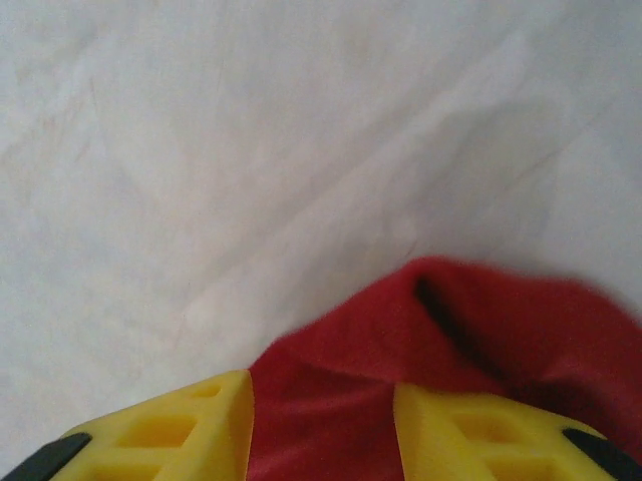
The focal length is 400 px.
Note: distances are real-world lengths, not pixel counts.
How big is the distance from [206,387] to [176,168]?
0.06 meters

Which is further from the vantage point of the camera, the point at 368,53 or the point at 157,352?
the point at 157,352

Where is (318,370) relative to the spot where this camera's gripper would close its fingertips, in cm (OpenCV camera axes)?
(-0.1, -0.1, 1.1)

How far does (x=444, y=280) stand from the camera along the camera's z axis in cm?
8.6

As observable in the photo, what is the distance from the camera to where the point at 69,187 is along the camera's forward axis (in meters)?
0.13

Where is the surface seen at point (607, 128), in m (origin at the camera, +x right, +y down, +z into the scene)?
(0.055, -0.021, 0.073)

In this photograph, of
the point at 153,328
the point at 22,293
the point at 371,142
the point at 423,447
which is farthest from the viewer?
the point at 22,293

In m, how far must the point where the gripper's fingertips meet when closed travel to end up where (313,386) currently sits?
0.01

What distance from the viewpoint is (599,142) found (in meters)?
0.07

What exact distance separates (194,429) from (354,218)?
0.182 feet

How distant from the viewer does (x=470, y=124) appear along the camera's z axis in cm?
8.2

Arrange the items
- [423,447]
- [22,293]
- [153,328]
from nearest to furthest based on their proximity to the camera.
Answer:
1. [423,447]
2. [153,328]
3. [22,293]

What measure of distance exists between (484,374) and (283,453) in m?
0.06

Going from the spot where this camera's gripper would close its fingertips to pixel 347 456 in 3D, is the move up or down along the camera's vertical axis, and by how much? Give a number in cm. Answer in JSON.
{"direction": "down", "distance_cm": 2.3}

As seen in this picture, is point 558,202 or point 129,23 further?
point 129,23

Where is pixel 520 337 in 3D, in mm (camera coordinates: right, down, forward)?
(43, 20, 83)

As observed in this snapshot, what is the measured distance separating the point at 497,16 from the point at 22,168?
0.484 ft

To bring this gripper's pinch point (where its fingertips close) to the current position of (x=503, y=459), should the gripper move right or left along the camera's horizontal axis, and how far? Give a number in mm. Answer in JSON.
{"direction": "right", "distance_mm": 26}

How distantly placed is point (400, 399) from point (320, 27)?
85 mm

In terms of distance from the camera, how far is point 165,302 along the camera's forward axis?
0.12m

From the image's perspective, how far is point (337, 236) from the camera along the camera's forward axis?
97 mm

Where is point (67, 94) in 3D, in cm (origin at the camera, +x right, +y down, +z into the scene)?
(-7.6, -4.5, 11.9)

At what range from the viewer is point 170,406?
0.240 feet

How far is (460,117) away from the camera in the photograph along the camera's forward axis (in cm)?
8.2

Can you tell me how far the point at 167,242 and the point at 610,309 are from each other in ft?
0.36

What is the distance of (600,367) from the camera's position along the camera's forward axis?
7.8 cm

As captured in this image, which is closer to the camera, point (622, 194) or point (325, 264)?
point (622, 194)
